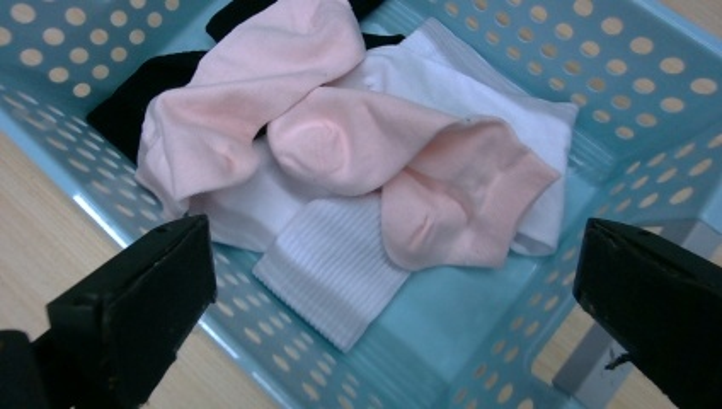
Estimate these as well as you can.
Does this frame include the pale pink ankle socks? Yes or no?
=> yes
